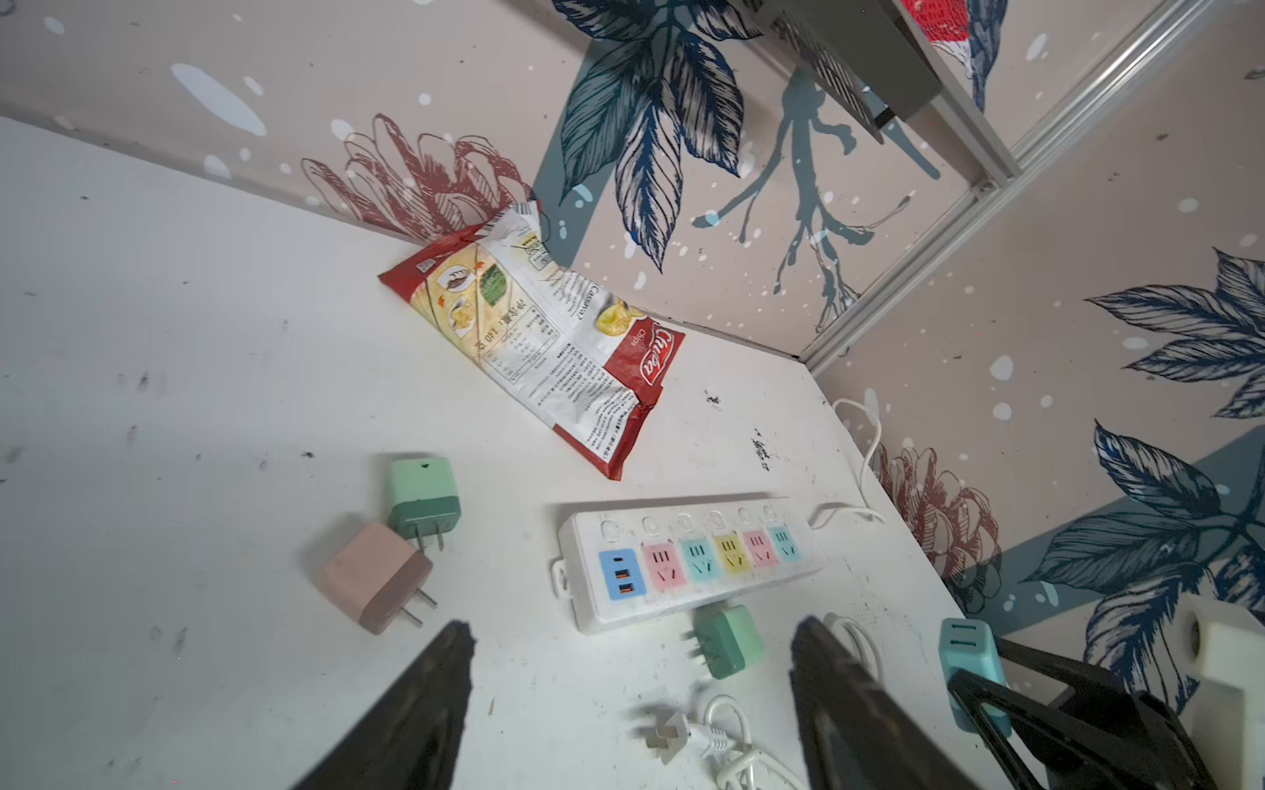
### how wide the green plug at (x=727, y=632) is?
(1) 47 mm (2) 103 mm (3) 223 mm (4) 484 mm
(1)

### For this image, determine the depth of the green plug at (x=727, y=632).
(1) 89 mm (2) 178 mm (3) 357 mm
(3)

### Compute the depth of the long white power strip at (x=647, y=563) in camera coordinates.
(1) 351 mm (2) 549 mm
(1)

